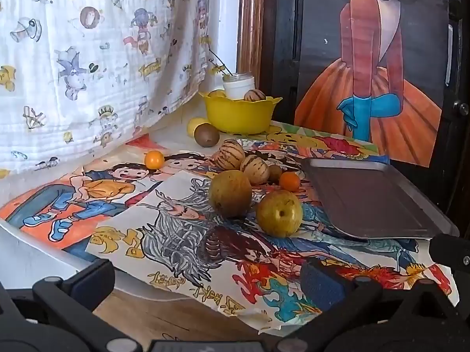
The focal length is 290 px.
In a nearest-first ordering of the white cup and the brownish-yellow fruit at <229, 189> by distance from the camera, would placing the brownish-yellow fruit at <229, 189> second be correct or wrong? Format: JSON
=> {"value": "wrong"}
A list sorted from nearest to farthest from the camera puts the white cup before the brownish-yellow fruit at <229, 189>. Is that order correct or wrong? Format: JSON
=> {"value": "wrong"}
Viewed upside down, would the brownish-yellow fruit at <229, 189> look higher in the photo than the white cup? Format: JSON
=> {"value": "yes"}
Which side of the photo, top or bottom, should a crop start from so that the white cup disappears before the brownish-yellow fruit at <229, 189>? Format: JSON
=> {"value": "top"}
